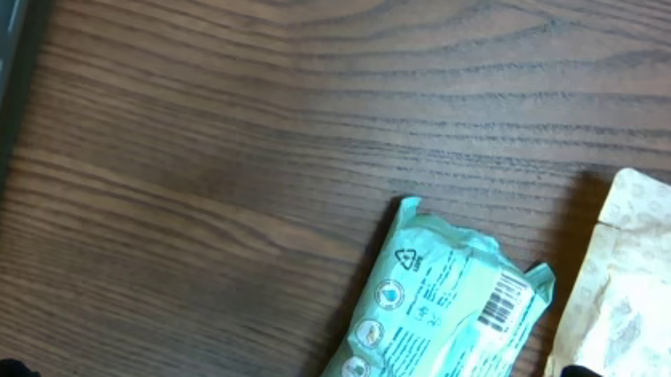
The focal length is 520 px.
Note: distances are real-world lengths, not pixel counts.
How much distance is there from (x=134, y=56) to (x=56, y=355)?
0.509 ft

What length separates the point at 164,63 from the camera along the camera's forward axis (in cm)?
24.5

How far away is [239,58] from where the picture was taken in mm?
246

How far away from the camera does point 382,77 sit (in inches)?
9.76

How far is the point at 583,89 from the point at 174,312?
0.220 m

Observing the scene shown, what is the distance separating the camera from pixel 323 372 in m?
0.230

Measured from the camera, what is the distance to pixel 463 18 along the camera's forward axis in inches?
9.75

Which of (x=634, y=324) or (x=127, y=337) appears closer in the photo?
(x=634, y=324)

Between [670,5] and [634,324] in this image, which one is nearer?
[634,324]

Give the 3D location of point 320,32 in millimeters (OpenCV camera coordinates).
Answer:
(-8, -73, 246)

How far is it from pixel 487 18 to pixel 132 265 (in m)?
0.205

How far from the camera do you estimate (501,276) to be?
232mm

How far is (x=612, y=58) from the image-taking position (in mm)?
250

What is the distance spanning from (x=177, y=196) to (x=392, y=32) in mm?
128

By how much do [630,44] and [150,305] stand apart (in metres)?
0.257

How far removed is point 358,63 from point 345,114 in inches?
0.96

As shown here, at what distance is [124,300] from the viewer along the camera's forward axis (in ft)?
0.819

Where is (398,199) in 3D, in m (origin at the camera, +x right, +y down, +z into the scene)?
(0.029, 0.005, 0.251)

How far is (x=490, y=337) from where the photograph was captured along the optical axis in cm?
23.1

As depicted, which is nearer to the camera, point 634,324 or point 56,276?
point 634,324

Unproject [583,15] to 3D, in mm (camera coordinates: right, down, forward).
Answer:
(112, -78, 249)
